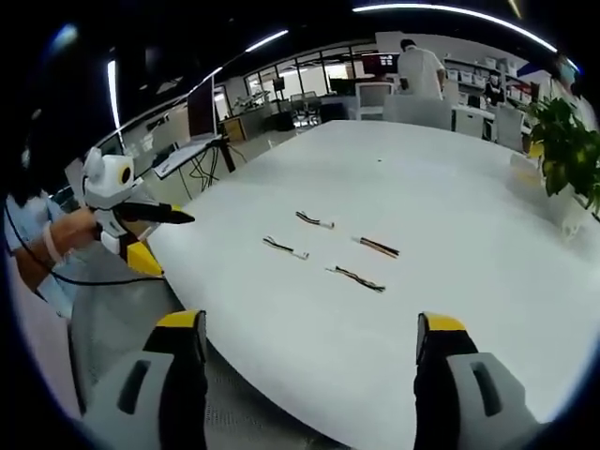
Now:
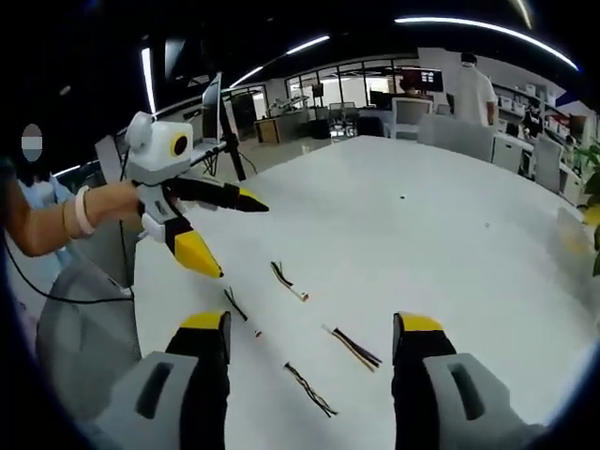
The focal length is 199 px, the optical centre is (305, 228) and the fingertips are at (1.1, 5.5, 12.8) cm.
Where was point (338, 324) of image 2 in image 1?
[362, 235]
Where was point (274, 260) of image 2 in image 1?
[297, 211]
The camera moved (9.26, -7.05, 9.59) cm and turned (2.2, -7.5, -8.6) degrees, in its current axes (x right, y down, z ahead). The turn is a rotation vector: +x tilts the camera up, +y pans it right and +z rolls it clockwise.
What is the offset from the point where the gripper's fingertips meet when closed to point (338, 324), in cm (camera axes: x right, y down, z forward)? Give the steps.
Match in image 1: (362, 235)
Lens distortion: too large to triangulate
Estimated depth ≈ 21.3 cm
Right of the camera ≈ 3.8 cm
Down from the camera ≈ 11.3 cm
Offset = (right, down, depth) - fingertips = (3.8, 11.3, 21.3) - (1.1, 5.5, 12.8) = (2.7, 5.8, 8.5) cm
Would the fingertips close on that exact spot? no
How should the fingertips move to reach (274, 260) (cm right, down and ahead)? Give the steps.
Match in image 1: (297, 211)
Lens distortion: small
Corrected for the turn = (297, 211) rotated by (-2.2, 7.5, 8.6) degrees = (325, 220)
Parallax in x = 325 - 274 = 51 px
Pixels from centre = 325 - 305 = 20 px
Depth = (focal length · move right - pixels from centre · move ahead) / parallax = (199 · 9.26 - 20 · 9.59) / 51 = (1842.74 - 191.8) / 51 = 1650.94 / 51 = 32.4 cm
Right of the camera ≈ -5.2 cm
Down from the camera ≈ 5.2 cm
Offset = (right, down, depth) - fingertips = (-5.2, 5.2, 32.4) - (1.1, 5.5, 12.8) = (-6.3, -0.3, 19.6) cm
Would the fingertips close on that exact spot? no
